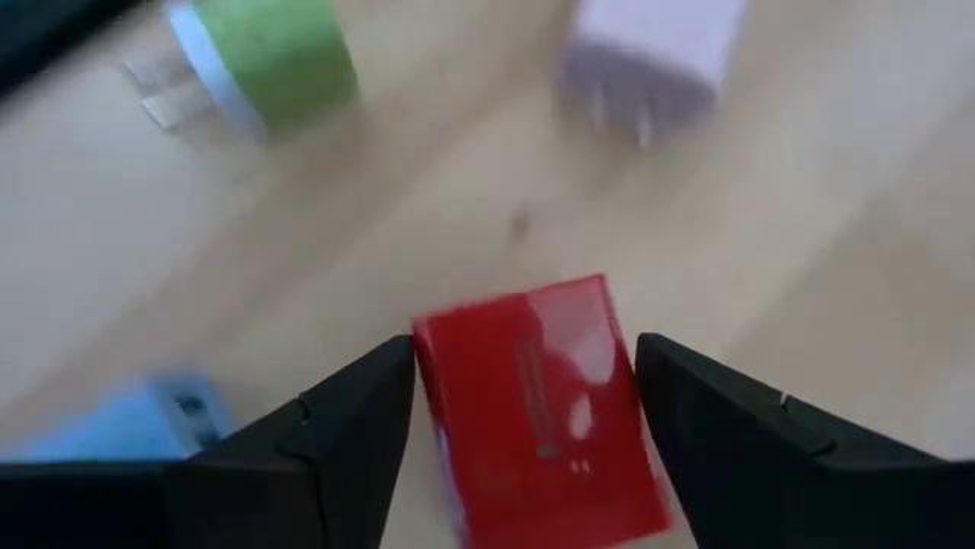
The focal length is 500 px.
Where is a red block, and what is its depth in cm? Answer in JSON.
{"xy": [526, 371], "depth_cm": 9.6}
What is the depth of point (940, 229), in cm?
14.2
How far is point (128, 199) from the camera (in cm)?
13.4
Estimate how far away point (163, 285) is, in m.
0.130
